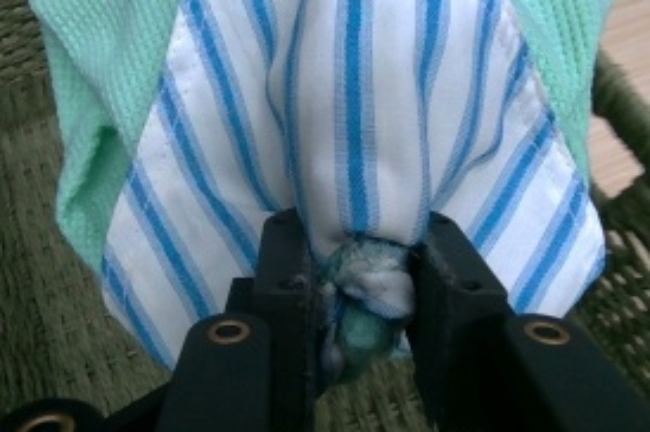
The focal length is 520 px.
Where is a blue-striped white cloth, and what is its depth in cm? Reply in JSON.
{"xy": [349, 105], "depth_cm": 8.5}
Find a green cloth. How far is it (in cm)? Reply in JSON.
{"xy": [105, 13], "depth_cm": 11.6}
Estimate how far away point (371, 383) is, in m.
0.248
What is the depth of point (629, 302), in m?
0.222
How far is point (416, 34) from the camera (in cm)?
8.7
